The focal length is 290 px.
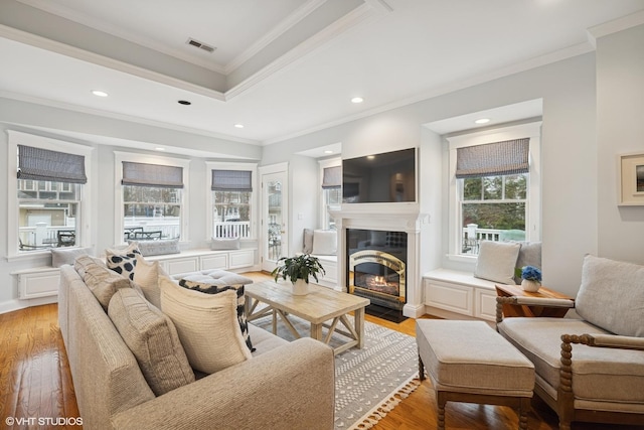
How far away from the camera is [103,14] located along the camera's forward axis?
8.09ft

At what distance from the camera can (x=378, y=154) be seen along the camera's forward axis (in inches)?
148

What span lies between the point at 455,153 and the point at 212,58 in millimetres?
3085

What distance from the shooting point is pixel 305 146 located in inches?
194

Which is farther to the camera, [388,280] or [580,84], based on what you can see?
[388,280]

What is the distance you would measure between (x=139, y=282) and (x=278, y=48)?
235cm

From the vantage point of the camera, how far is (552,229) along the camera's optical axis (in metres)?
2.61

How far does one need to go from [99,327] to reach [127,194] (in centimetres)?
439

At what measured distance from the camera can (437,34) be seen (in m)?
2.31

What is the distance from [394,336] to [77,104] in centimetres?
477

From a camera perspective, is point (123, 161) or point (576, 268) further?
point (123, 161)

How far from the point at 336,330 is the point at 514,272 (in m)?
1.95

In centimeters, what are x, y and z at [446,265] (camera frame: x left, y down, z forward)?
(-163, 66, 382)

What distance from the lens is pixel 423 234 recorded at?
352cm

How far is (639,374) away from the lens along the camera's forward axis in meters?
1.51

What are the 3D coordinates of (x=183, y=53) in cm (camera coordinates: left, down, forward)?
(145, -168, 305)

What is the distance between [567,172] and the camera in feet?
8.32

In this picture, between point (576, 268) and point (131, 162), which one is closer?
point (576, 268)

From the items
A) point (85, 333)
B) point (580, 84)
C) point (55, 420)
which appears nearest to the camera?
point (85, 333)

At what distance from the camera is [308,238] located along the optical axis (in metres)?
5.36

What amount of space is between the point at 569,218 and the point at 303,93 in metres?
2.88

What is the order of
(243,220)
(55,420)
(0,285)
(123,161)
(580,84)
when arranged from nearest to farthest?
(55,420), (580,84), (0,285), (123,161), (243,220)

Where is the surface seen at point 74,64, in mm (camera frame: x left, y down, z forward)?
(2257, -1370, 2664)
